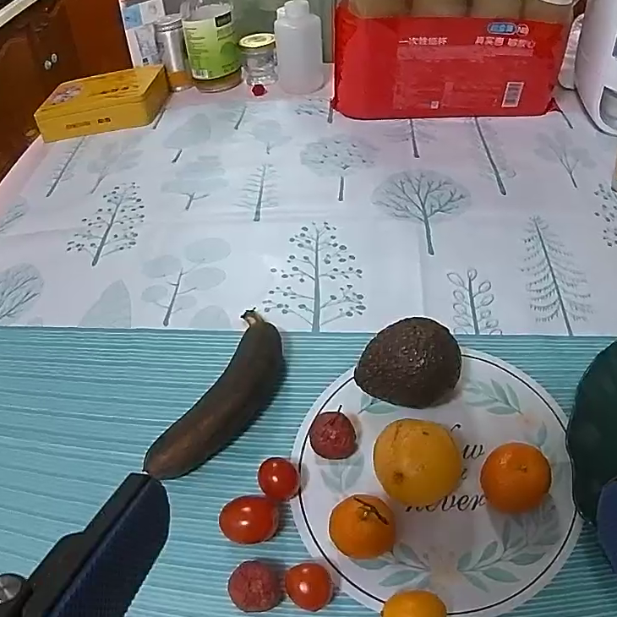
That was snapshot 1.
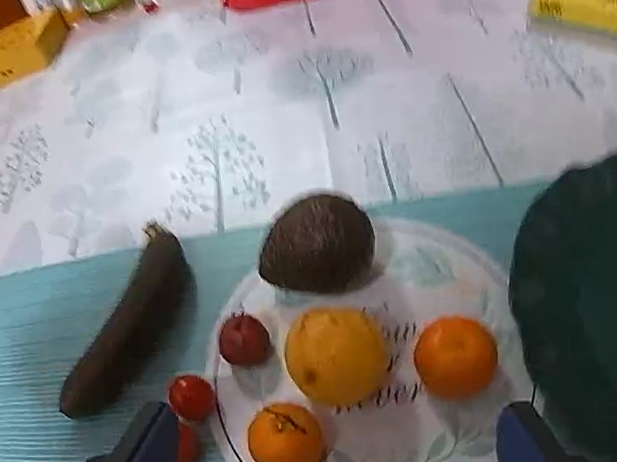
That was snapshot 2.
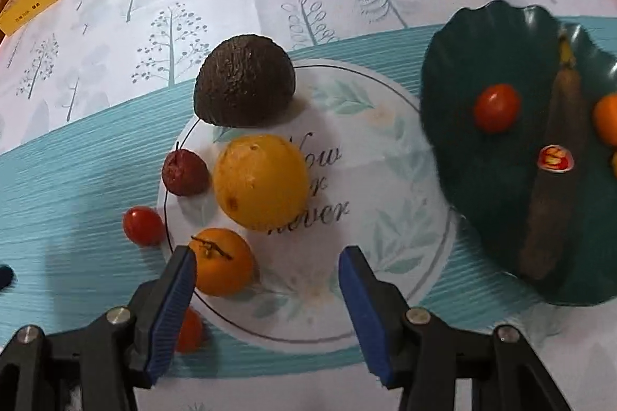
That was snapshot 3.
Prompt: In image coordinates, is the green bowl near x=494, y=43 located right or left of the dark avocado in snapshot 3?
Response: Right.

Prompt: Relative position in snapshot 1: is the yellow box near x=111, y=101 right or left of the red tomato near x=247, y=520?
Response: Left.

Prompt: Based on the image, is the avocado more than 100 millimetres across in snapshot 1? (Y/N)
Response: N.

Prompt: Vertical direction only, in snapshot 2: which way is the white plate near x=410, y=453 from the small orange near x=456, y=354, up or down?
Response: Down.

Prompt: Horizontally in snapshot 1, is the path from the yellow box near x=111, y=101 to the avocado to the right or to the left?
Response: Right.

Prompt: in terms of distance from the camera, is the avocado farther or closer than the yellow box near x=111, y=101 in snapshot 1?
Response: Closer.

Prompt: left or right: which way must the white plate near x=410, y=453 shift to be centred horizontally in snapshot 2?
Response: Left.

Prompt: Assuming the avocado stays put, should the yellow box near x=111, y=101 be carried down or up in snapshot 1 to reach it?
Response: Down.

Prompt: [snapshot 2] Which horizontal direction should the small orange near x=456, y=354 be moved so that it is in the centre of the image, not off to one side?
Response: Left.

